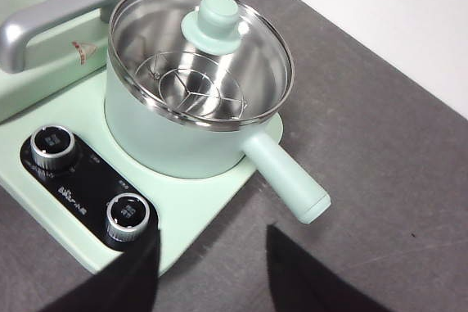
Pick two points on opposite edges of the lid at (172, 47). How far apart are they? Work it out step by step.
True span ≈ 15.1 cm
Edges: (110, 22), (288, 93)
Span in the image = √((288 − 110)² + (93 − 22)²) = 192 px
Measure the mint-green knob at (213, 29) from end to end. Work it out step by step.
True span ≈ 4.1 cm
Edges: (196, 47), (237, 6)
Span in the image = √((237 − 196)² + (47 − 6)²) = 58 px
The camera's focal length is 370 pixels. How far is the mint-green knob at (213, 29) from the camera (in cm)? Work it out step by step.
Distance from the camera = focal length × true span ÷ span in the image = 370 × 4.1 ÷ 58 = 26.2 cm
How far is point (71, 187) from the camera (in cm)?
30.0
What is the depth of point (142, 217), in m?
0.29
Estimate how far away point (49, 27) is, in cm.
30.0
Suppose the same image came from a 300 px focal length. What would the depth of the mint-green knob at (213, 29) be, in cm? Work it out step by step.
Distance from the camera = focal length × true span ÷ span in the image = 300 × 4.1 ÷ 58 = 21.2 cm
